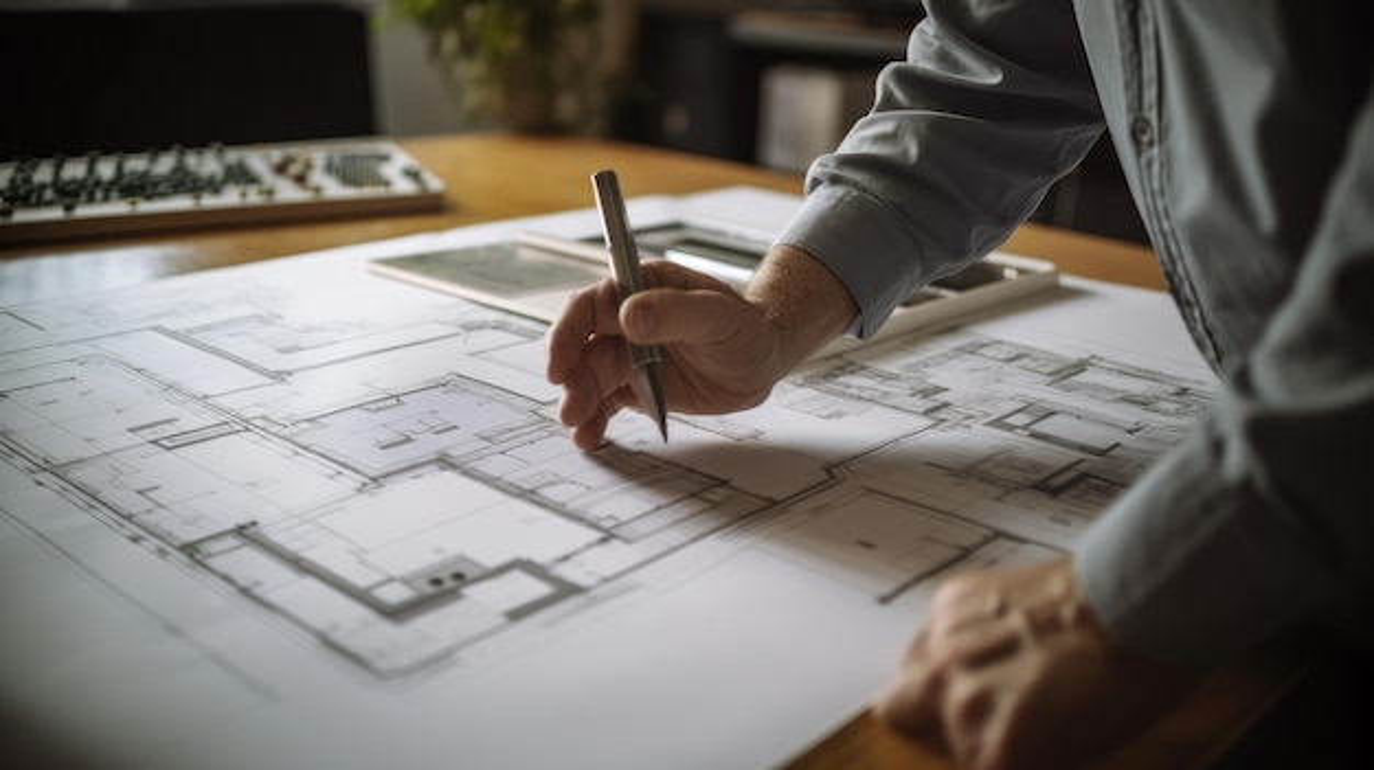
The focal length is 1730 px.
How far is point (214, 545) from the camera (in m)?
0.728
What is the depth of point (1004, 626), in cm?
63.3
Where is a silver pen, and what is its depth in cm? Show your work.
Pixel: (626, 288)
Endpoints: (604, 170), (663, 439)
Apparent size = √((663 − 604)² + (439 − 170)²) = 275 px
Real size ≈ 13.3 cm
Depth = focal length × real size ÷ apparent size = 1730 × 13.3 ÷ 275 = 83.7 cm
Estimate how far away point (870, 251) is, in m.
0.904
